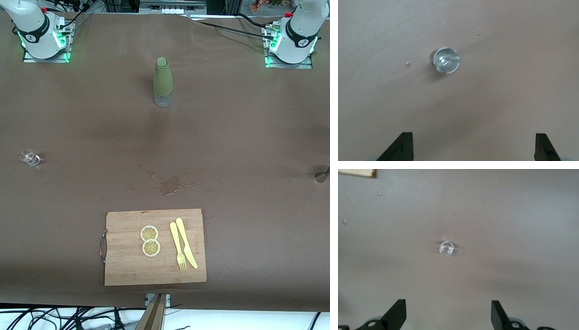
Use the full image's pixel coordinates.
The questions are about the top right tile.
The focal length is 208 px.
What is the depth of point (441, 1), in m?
0.492
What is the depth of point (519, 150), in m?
0.584
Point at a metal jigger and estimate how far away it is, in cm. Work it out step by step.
Pixel: (446, 60)
Opposite edges: (433, 54), (458, 67)
Apparent span = √((458 − 433)² + (67 − 54)²) = 28 px
Real span ≈ 5.1 cm
Distance = focal length × real span / apparent span = 208 × 5.1 / 28 = 37.9 cm
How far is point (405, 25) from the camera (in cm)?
46.5
